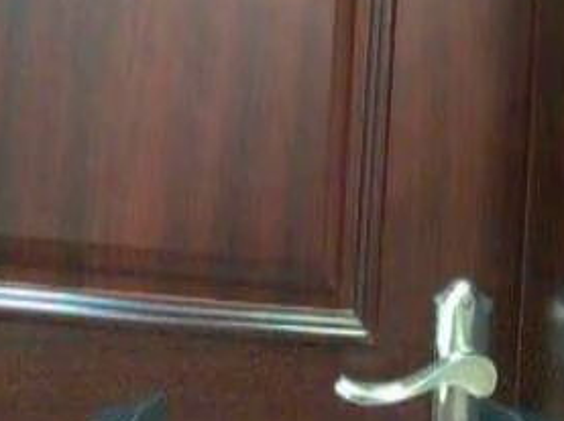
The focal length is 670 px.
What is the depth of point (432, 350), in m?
0.518
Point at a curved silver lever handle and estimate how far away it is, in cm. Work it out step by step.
Location: (469, 371)
Endpoints: (336, 387), (496, 374)
Size in the image = √((496 − 336)² + (387 − 374)²) = 161 px
Actual size ≈ 12.4 cm
Depth = focal length × actual size ÷ size in the image = 670 × 12.4 ÷ 161 = 51.6 cm
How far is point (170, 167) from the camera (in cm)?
51.2
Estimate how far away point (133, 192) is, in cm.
51.1
